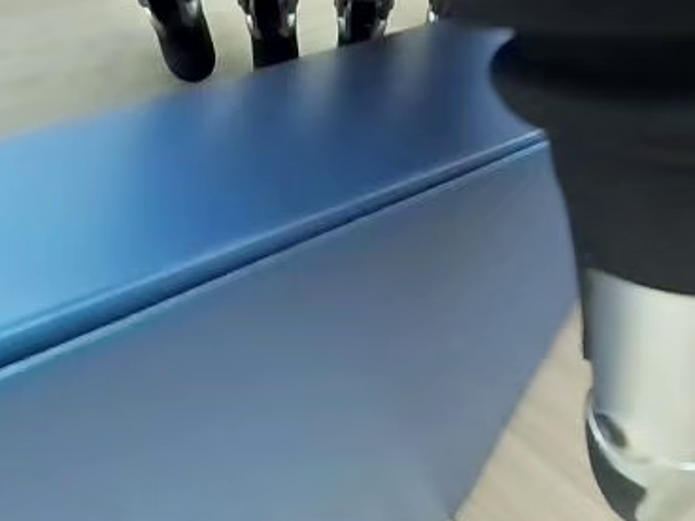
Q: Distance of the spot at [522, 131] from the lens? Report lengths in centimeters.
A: 11.0 cm
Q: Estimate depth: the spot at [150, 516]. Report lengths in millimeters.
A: 117 mm
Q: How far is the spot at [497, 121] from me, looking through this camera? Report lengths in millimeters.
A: 112 mm
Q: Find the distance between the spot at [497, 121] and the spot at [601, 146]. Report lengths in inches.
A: 2.1 in
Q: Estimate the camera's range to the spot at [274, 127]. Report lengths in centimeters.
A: 10.1 cm
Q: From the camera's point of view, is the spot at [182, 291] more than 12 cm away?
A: nope
